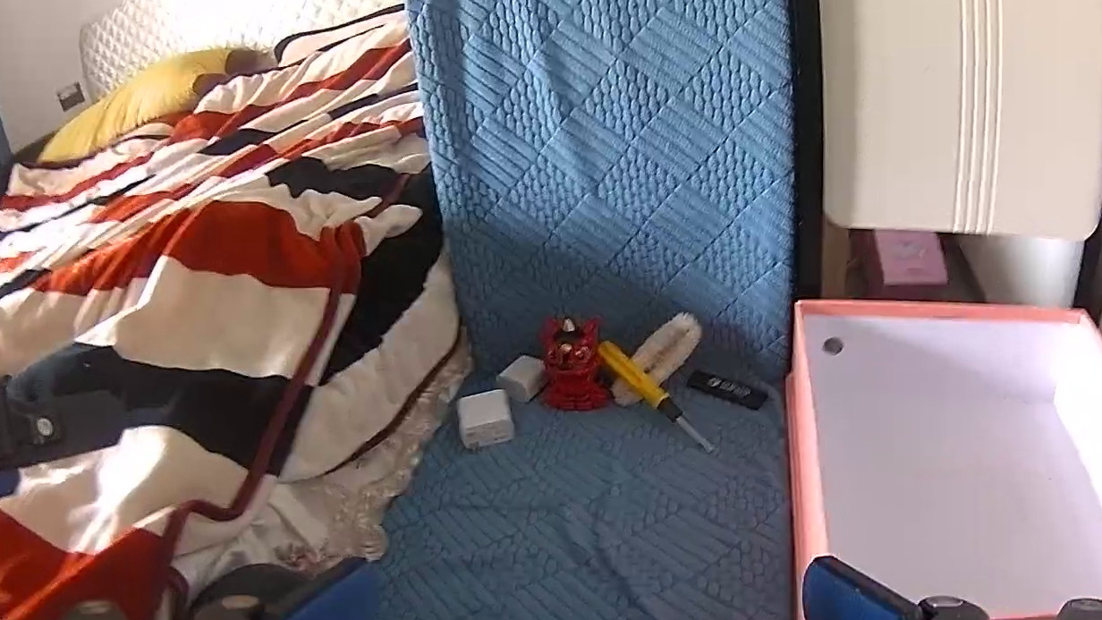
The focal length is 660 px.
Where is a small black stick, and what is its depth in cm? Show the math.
Position in the image: (728, 390)
Edge pixels: (688, 378), (765, 401)
Apparent span = √((765 − 688)² + (401 − 378)²) = 80 px
Actual span ≈ 8.6 cm
Depth = focal length × actual span / apparent span = 660 × 8.6 / 80 = 71.0 cm
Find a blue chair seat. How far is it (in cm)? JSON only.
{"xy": [590, 548], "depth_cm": 54.1}
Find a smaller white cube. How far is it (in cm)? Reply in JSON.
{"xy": [521, 377], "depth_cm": 70.4}
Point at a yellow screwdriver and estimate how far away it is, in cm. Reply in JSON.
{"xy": [642, 386], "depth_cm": 65.3}
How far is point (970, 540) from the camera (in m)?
0.478
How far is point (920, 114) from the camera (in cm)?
48.5
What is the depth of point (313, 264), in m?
0.568
